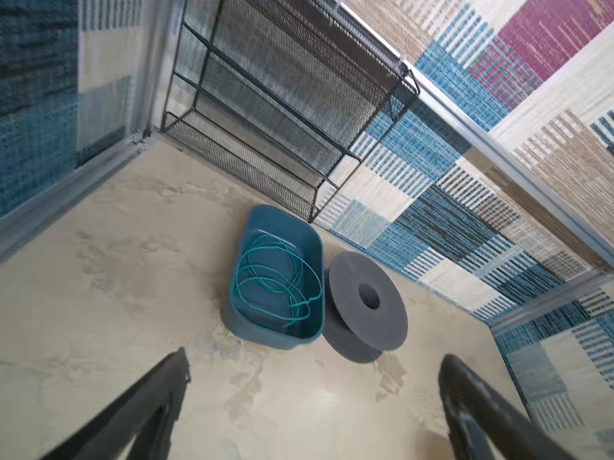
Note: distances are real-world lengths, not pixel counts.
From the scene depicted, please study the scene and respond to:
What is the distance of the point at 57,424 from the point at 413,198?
694 millimetres

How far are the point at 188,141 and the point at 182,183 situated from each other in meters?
0.110

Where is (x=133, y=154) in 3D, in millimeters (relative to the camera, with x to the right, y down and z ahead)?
(-337, -138, 507)

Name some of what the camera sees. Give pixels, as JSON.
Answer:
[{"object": "teal cable", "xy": [274, 274]}]

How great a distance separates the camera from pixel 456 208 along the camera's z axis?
0.657 meters

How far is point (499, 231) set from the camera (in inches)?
26.86

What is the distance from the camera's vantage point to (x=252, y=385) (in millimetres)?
375

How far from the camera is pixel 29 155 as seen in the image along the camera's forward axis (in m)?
0.367

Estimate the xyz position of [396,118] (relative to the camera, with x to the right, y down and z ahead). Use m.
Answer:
(0.183, -0.214, 0.515)

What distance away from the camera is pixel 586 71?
438mm

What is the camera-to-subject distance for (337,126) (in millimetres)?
558

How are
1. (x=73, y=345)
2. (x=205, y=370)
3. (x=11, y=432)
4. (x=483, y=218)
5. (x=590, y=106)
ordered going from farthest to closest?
1. (x=483, y=218)
2. (x=590, y=106)
3. (x=205, y=370)
4. (x=73, y=345)
5. (x=11, y=432)

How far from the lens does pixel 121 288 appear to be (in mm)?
360

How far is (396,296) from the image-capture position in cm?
56.9

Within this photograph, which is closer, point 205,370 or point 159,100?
point 205,370

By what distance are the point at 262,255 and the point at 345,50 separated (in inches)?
14.97

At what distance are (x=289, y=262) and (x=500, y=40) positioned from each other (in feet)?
1.764

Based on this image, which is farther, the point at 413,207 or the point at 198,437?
the point at 413,207
